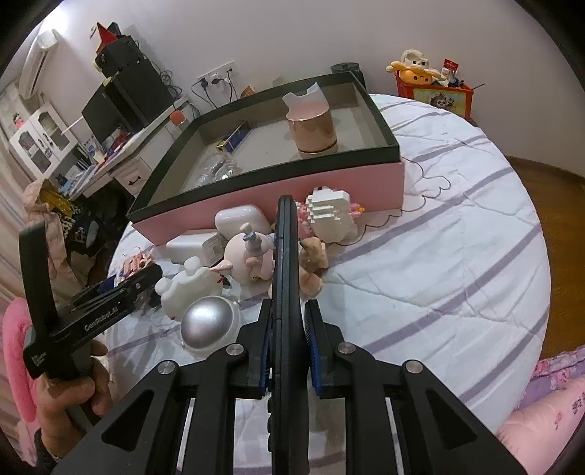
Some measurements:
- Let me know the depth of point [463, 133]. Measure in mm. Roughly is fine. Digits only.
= 183
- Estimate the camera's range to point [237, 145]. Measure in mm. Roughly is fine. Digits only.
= 310
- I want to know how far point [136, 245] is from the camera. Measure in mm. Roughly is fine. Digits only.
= 266
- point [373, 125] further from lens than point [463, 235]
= yes
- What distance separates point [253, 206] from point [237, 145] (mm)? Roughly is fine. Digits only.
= 191
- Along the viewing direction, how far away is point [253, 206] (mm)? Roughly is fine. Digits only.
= 173
